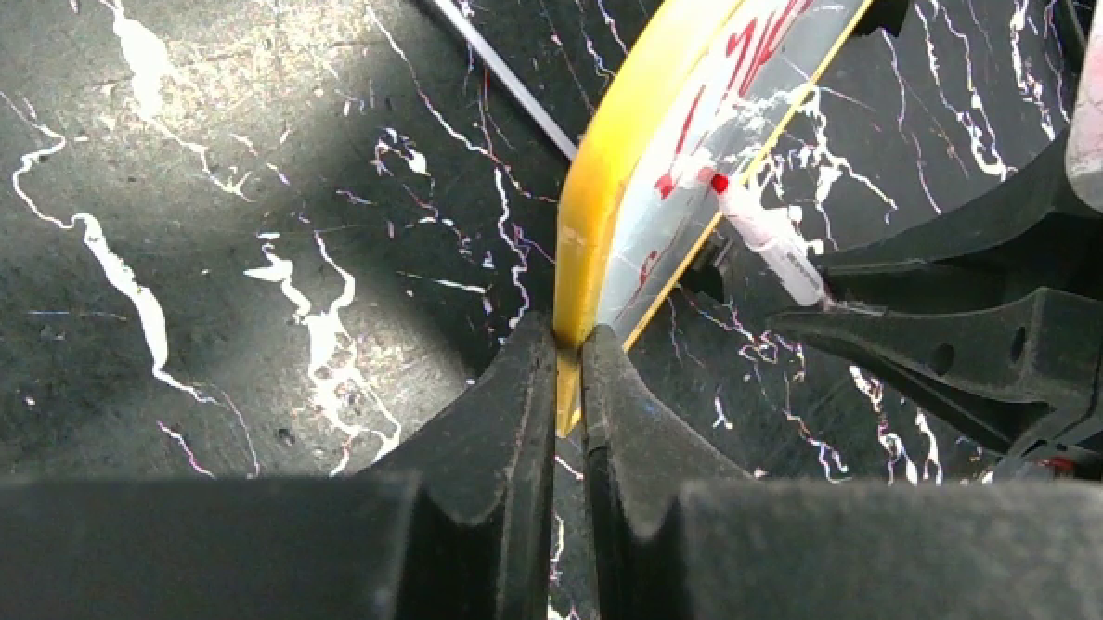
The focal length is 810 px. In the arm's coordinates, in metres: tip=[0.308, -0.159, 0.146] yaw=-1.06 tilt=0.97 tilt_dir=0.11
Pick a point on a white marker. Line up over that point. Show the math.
White marker: pixel (765, 229)
Where the gripper would land: (375, 284)
Gap right in the image ~ 0.073 m
Gap up in the image ~ 0.020 m
Image right, in the arm's axes = (cos(yaw), sin(yaw)) = (cos(-1.06), sin(-1.06)) = (0.489, -0.872)
Image up, in the arm's axes = (-sin(yaw), cos(yaw)) = (0.872, 0.489)
Move = gap right * image right + gap up * image up = 0.073 * (0.489, -0.872) + 0.020 * (0.872, 0.489) = (0.053, -0.054) m
Target = tip + move = (0.308, -0.159) + (0.053, -0.054) = (0.361, -0.213) m
Distance to move = sqrt(0.053**2 + (-0.054)**2) = 0.076 m
Lined up already (within 0.02 m)? 0.076 >= 0.02, so no
